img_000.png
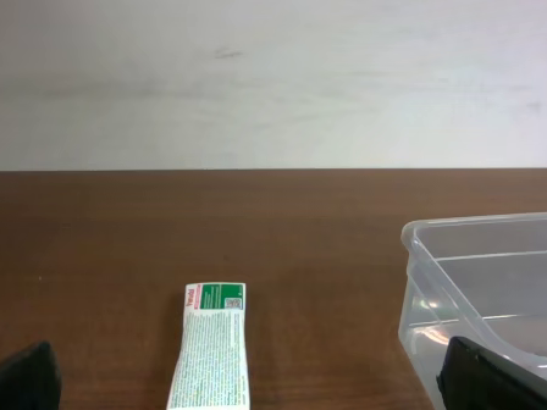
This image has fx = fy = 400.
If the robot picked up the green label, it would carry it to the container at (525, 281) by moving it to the right in the frame.
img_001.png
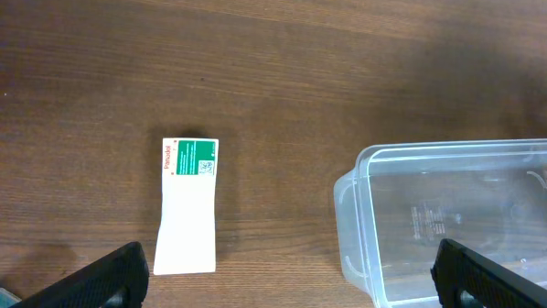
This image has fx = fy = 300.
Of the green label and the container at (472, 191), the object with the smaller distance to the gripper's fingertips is the green label.
